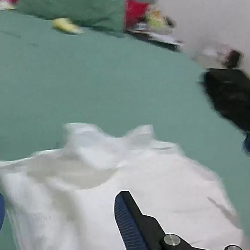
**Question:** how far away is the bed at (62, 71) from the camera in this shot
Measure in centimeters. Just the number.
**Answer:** 49.7

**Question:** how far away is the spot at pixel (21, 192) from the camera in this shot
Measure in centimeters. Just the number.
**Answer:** 19.1

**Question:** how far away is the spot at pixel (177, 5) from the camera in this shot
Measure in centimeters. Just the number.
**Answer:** 189.0

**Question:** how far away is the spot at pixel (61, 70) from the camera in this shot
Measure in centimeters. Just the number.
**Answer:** 50.4

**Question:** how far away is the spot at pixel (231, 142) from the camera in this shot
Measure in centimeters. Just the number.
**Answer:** 55.1

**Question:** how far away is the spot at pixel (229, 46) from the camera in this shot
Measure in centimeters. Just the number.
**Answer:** 231.0

